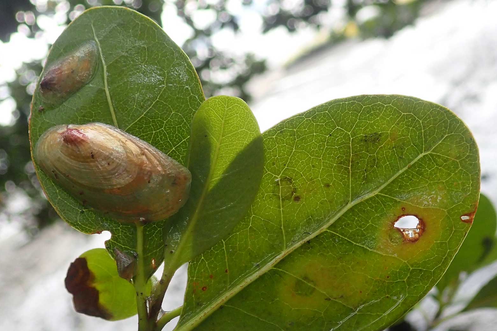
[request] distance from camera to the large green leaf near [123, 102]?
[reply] 9.8 cm.
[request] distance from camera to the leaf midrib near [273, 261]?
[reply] 9.6 cm.
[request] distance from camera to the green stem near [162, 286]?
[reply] 9.6 cm.
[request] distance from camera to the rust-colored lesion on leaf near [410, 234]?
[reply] 9.5 cm.
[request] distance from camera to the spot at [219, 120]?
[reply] 9.6 cm.
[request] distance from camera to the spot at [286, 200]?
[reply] 9.7 cm.
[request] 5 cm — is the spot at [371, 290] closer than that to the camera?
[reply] No.
